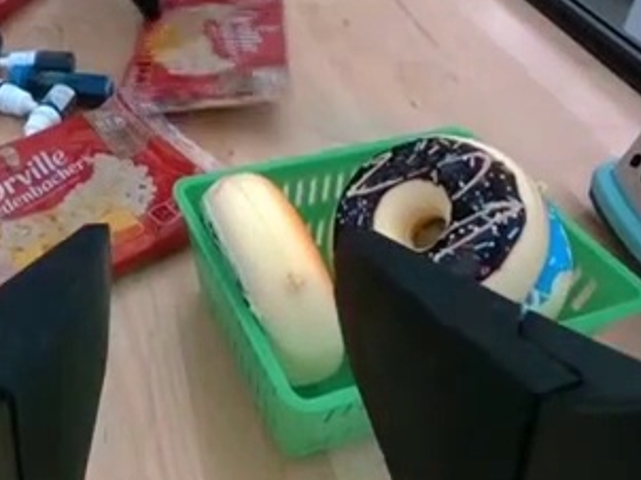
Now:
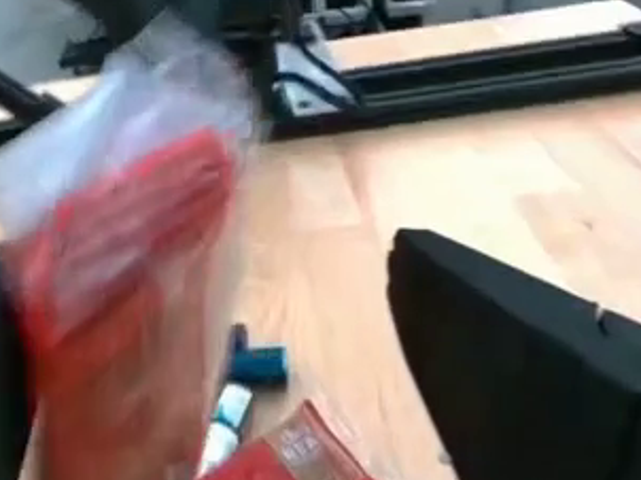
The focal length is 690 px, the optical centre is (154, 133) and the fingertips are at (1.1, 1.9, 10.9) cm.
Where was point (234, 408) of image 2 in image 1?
[59, 98]
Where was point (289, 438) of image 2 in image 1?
[102, 116]
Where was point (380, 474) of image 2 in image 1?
[166, 133]
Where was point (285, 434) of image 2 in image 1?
[99, 113]
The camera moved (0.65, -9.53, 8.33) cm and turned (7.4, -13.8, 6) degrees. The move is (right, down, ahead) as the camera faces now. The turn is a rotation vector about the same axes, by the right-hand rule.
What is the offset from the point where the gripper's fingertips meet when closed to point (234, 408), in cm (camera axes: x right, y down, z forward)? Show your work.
Match in image 1: (59, 98)
Lens distortion: small
Corrected for the turn = (59, 98) rotated by (-7.4, 13.8, -6) degrees = (228, 189)
Disparity in y = 189 - 408 = -219 px
Pixels from centre = 189 - 133 = 56 px
Depth = (focal length * move down - pixels from centre * move ahead) / disparity = (690 * (-9.53) - 56 * 8.33) / (-219) = (-6575.7 - 466.48) / (-219) = -7042.18 / (-219) = 32.2 cm
Right of the camera = (x - centre x) * depth / focal length = (234 - 154) * 32.2 / 690 = 3.7 cm
Down from the camera = (y - centre y) * depth / focal length = (408 - 133) * 32.2 / 690 = 12.8 cm
From the fingertips = (right, down, depth) - fingertips = (3.7, 12.8, 32.2) - (1.1, 1.9, 10.9) = (2.6, 10.9, 21.3) cm
Is that point where the fingertips would close? no
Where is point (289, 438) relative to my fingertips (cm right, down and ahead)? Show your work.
Match in image 1: (102, 116)
Lens distortion: small
Corrected for the turn = (102, 116) rotated by (-7.4, 13.8, -6) degrees = (273, 203)
Disparity in y = 203 - 438 = -235 px
Pixels from centre = 203 - 133 = 70 px
Depth = (focal length * move down - pixels from centre * move ahead) / disparity = (690 * (-9.53) - 70 * 8.33) / (-235) = (-6575.7 - 583.1) / (-235) = -7158.8 / (-235) = 30.5 cm
Right of the camera = (x - centre x) * depth / focal length = (289 - 154) * 30.5 / 690 = 6.0 cm
Down from the camera = (y - centre y) * depth / focal length = (438 - 133) * 30.5 / 690 = 13.5 cm
From the fingertips = (right, down, depth) - fingertips = (6.0, 13.5, 30.5) - (1.1, 1.9, 10.9) = (4.9, 11.6, 19.6) cm
Is that point where the fingertips would close? no
